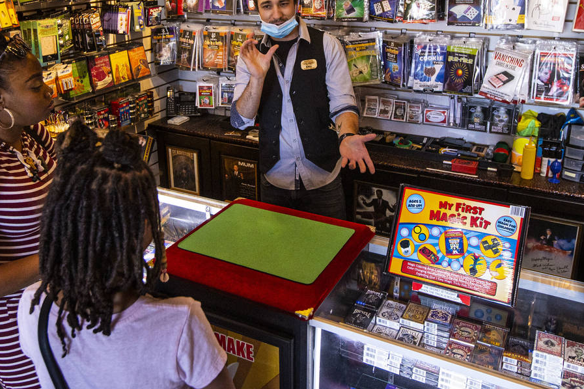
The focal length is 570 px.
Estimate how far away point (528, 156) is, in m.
3.418
